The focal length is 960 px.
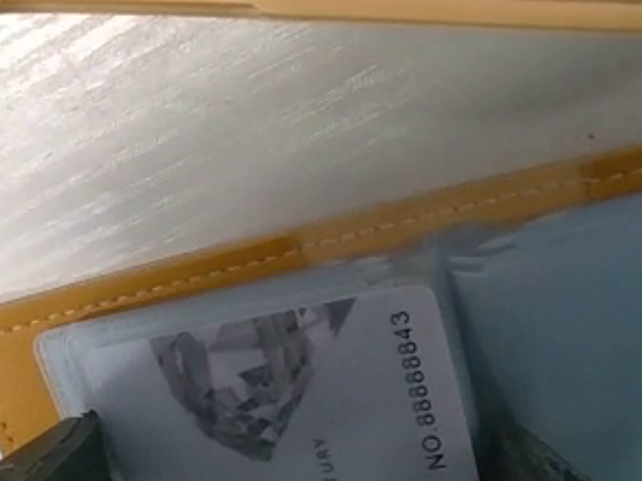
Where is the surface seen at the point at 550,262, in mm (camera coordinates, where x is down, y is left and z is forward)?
(3, -32, 132)

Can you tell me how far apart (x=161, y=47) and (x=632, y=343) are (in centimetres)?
7.8

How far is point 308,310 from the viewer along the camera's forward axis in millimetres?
134

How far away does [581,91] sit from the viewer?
135mm

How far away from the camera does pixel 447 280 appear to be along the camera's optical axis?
13.5 centimetres

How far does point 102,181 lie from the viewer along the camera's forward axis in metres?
0.145

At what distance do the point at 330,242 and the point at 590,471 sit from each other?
51 millimetres

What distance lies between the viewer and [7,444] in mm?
159

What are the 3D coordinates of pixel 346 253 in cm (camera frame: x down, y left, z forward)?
(0.2, -0.4, 14.3)

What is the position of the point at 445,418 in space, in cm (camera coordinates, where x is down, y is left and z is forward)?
(2.6, -1.8, 13.4)

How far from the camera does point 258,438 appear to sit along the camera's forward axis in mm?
139

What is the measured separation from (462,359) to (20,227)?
0.070 metres

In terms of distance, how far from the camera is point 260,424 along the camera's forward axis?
0.138 meters

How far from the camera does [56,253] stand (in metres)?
0.149

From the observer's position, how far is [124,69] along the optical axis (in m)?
0.139

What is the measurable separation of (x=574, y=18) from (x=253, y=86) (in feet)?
0.185

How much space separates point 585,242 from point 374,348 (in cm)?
3.2
